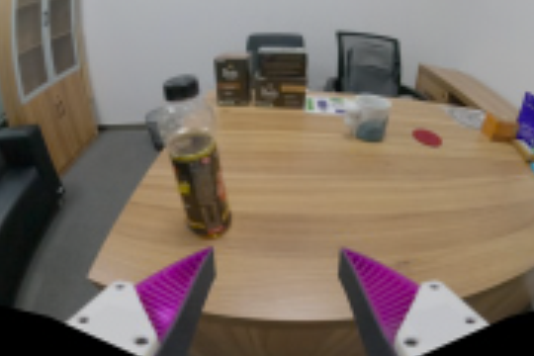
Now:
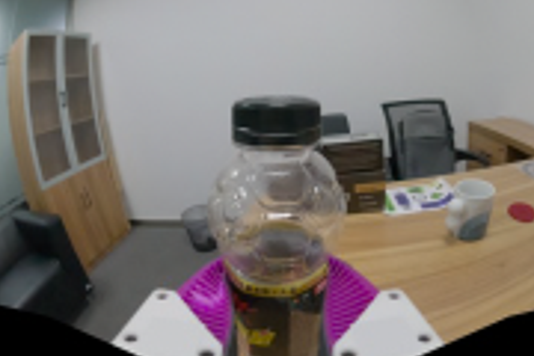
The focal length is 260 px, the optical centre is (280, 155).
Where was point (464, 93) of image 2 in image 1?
[424, 39]
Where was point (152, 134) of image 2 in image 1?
[124, 43]
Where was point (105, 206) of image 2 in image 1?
[76, 113]
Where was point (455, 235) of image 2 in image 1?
[353, 134]
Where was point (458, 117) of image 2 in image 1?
[413, 58]
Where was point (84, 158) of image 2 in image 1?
[60, 70]
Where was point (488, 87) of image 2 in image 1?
[450, 40]
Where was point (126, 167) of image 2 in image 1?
[97, 75]
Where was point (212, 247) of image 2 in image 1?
hidden
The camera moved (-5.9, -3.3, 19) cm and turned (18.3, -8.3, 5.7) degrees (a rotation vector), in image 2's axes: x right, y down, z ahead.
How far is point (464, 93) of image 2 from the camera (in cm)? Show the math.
In image 1: (424, 39)
Lens distortion: too large to triangulate
Depth by eye ≈ 153.9 cm
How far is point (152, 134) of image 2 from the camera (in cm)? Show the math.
In image 1: (124, 43)
Lens distortion: too large to triangulate
Depth by eye ≈ 190.9 cm
